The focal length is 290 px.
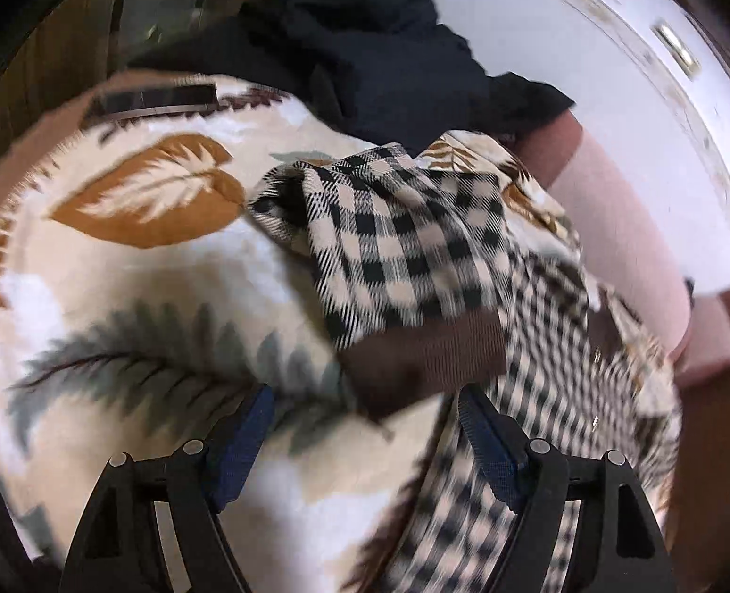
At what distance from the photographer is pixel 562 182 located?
0.438m

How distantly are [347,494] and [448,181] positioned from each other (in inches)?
8.65

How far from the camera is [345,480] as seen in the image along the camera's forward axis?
0.415ft

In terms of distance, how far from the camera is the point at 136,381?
99 millimetres

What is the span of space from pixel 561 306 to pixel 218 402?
349mm

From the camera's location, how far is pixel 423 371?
138mm

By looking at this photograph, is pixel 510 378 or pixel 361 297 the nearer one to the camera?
pixel 361 297

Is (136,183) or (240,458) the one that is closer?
(240,458)

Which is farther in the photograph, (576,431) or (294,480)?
(576,431)

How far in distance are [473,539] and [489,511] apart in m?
0.023

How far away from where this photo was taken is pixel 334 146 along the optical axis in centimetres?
25.3

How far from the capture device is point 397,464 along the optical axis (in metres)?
0.144

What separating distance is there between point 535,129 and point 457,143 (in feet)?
0.750

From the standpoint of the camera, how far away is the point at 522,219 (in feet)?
1.291

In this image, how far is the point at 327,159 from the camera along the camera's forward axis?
9.31 inches

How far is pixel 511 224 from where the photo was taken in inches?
13.92

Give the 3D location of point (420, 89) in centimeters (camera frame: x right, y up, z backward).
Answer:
(6.4, 24.4, -27.3)

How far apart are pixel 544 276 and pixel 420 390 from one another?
246 mm

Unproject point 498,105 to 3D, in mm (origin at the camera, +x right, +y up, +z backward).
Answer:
(225, 328, -379)

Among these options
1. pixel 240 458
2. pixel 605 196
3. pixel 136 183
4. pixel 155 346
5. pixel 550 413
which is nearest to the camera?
pixel 240 458

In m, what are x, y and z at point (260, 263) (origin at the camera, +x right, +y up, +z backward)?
(-0.061, 0.020, -0.163)

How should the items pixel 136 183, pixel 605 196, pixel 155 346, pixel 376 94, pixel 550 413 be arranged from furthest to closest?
pixel 605 196 → pixel 376 94 → pixel 550 413 → pixel 136 183 → pixel 155 346

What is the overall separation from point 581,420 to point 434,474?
0.213 meters
